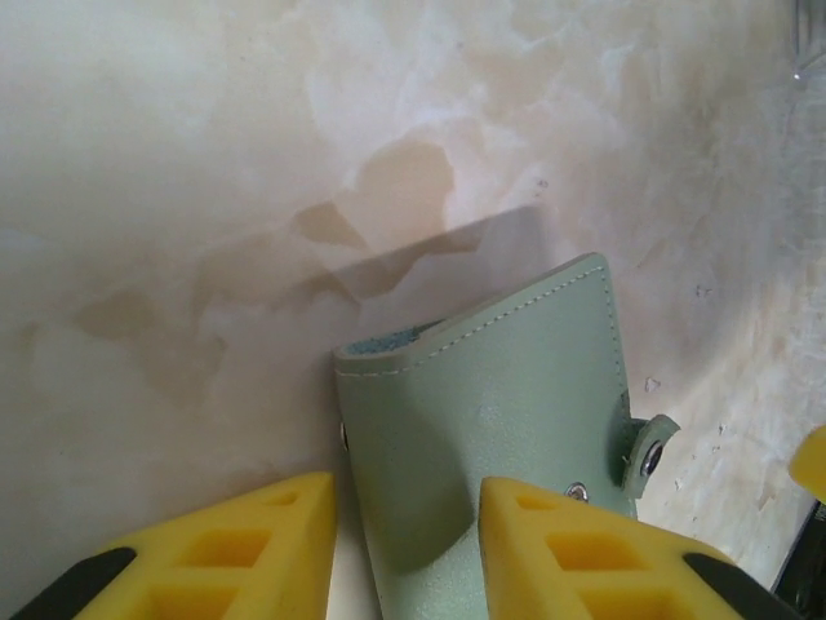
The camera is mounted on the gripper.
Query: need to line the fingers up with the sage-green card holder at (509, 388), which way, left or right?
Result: Right.
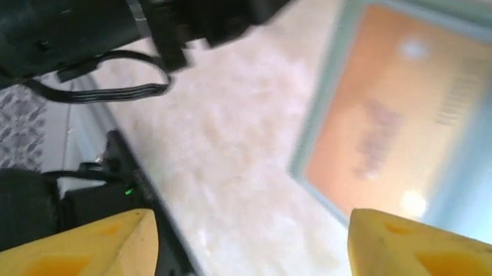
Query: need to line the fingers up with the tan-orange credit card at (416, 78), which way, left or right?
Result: Right.
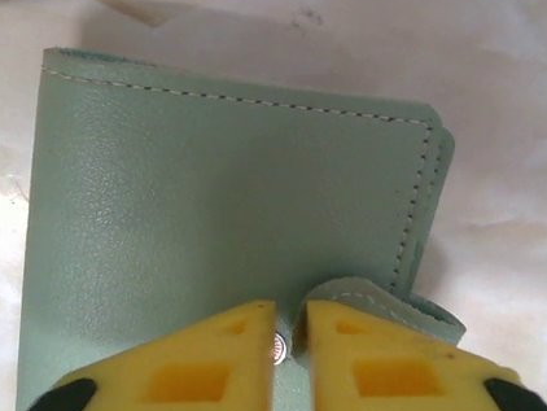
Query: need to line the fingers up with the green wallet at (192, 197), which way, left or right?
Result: Left.
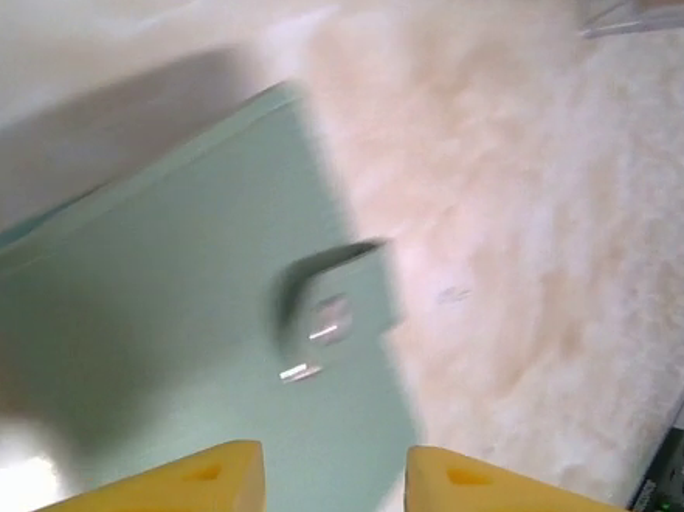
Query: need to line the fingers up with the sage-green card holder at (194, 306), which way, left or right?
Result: Left.
